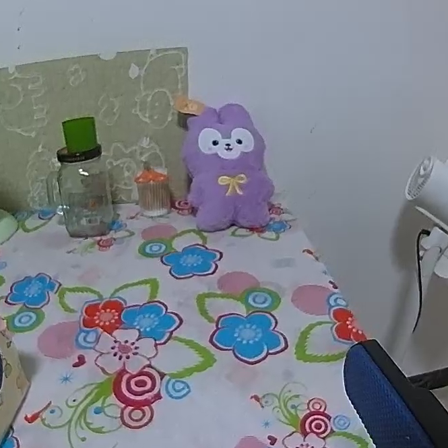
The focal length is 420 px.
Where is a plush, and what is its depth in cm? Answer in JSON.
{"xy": [227, 166], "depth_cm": 64.5}
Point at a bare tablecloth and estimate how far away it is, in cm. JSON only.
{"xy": [175, 437], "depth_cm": 31.2}
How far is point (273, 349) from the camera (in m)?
0.40
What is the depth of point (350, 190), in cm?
79.5
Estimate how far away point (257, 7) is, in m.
0.65
